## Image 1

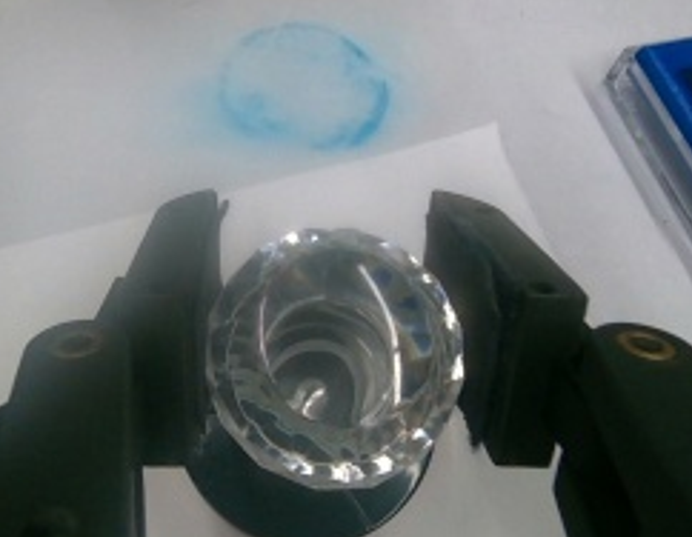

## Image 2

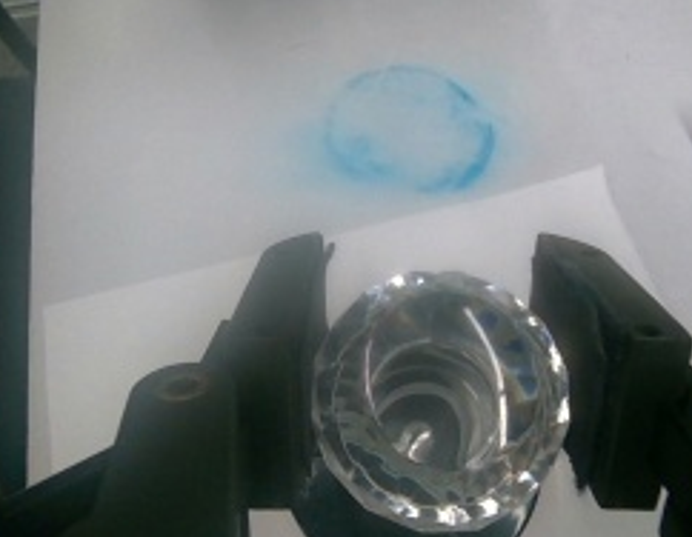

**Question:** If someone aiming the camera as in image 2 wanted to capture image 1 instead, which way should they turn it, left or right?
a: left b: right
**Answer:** b

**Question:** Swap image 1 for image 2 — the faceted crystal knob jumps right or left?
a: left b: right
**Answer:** b

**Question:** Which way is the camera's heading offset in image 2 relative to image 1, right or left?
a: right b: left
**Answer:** b

